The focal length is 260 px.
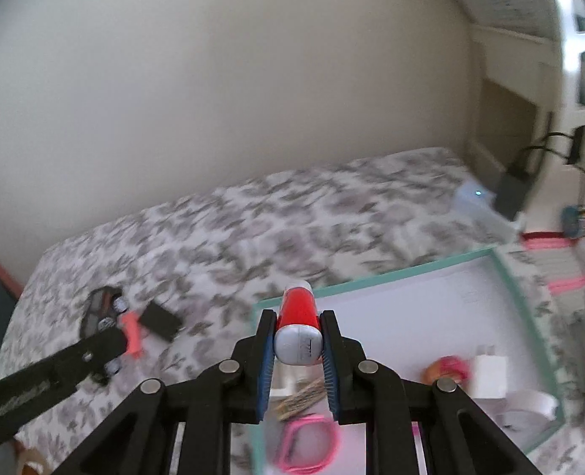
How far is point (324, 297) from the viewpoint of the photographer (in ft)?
0.862

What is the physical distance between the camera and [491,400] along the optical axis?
0.489 ft

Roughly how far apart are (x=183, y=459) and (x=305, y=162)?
0.513 metres

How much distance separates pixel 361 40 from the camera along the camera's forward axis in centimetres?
34.6

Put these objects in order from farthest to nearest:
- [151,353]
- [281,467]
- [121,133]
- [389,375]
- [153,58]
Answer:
[121,133], [153,58], [151,353], [281,467], [389,375]

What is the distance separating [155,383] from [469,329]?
27.1cm

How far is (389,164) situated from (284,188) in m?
0.195

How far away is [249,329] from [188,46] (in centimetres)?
46.6

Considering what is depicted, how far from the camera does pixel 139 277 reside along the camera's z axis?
0.374 meters

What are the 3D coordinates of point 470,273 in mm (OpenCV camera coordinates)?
(206, 39, 249)

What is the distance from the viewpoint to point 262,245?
1.160 feet

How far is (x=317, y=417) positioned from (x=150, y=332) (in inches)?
9.70

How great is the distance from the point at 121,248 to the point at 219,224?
240 mm

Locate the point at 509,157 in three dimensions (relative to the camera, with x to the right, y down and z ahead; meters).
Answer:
(0.450, -0.174, 0.381)

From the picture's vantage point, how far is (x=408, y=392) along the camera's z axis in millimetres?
65

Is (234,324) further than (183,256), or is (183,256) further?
(183,256)

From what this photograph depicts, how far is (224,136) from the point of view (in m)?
0.467

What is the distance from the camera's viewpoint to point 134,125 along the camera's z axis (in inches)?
16.94

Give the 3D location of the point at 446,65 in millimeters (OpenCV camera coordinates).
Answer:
(296, -339, 356)

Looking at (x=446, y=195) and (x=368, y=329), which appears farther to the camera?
(x=446, y=195)

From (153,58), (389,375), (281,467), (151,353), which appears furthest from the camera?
(153,58)

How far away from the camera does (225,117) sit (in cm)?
44.1

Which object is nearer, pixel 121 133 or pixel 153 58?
pixel 153 58
